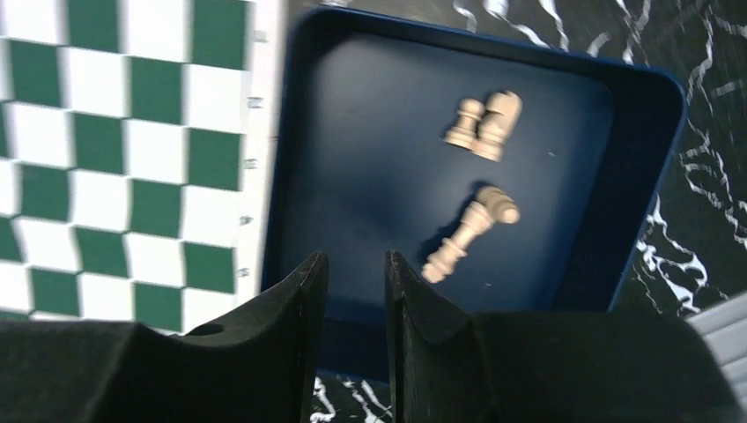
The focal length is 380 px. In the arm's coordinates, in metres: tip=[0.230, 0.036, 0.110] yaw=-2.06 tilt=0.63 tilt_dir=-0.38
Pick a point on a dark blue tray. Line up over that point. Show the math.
Dark blue tray: at (377, 185)
Going straight down, the gripper lands at: (371, 206)
Error right in the picture ≈ 0.003 m
Error up in the picture ≈ 0.013 m
Picture right, in the arm's axes = (cos(yaw), sin(yaw)) = (cos(-2.06), sin(-2.06)) = (-0.470, -0.883)
Picture up, in the arm's axes = (-sin(yaw), cos(yaw)) = (0.883, -0.470)
Move = error right × picture right + error up × picture up = 0.003 × (-0.470, -0.883) + 0.013 × (0.883, -0.470) = (0.010, -0.009) m
New position = tip + move = (0.230, 0.036) + (0.010, -0.009) = (0.240, 0.027) m
Distance to move = √(0.010² + (-0.009)²) = 0.013 m
Lined up before moving (within 0.02 m)? 0.013 < 0.02, so yes
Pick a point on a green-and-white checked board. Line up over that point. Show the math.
Green-and-white checked board: at (136, 128)
Going straight down, the gripper lands at: (371, 206)
Error right in the picture ≈ -0.146 m
Error up in the picture ≈ 0.048 m
Picture right, in the arm's axes = (cos(yaw), sin(yaw)) = (cos(-2.06), sin(-2.06)) = (-0.470, -0.883)
Picture up, in the arm's axes = (-sin(yaw), cos(yaw)) = (0.883, -0.470)
Move = error right × picture right + error up × picture up = -0.146 × (-0.470, -0.883) + 0.048 × (0.883, -0.470) = (0.111, 0.106) m
New position = tip + move = (0.230, 0.036) + (0.111, 0.106) = (0.341, 0.142) m
Distance to move = √(0.111² + 0.106²) = 0.153 m
Lined up before moving (within 0.02 m)? 0.153 ≥ 0.02, so no
